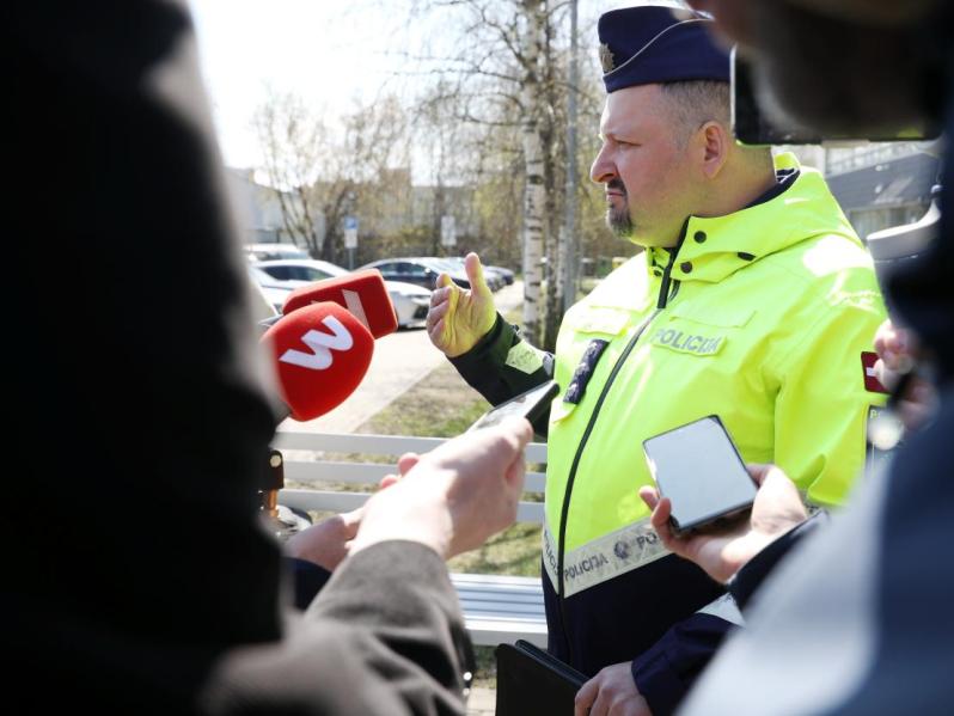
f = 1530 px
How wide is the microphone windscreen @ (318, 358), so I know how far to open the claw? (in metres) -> 0.09m
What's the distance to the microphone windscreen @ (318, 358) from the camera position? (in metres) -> 1.35m
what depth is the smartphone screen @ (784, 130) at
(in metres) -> 1.05m
